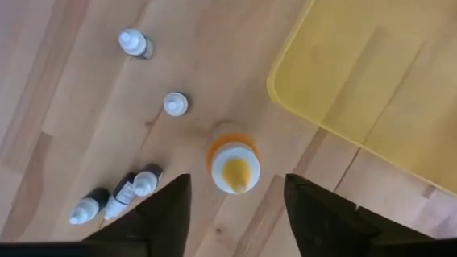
The horizontal offset in the image from the tool tip to the yellow tray near (373,76) is 0.13 m to the right.
In image space, the end effector points at the yellow tray near (373,76) after moving up.
Measured from the fingertips, the yellow bottle near (233,155) is 0.04 m away.
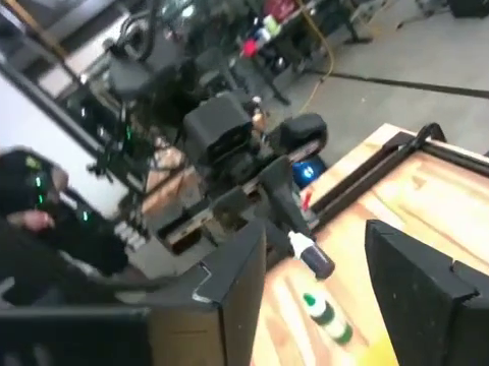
The horizontal offset in the image from the tool tip to the bottle near (327,319) is 0.04 m to the right.
In image space, the end effector points at the bottle near (327,319) after moving down.
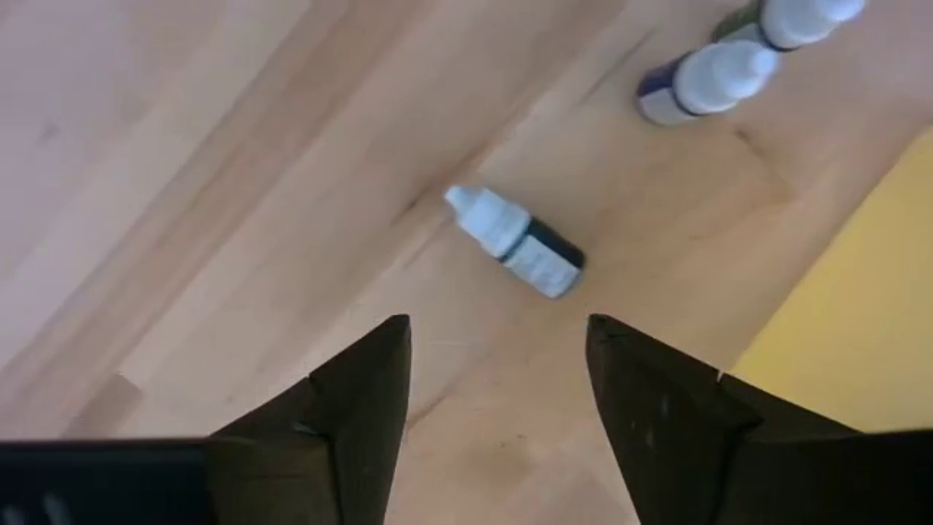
In image space, the end effector points at the white-capped bottle near (516,238) after moving up.
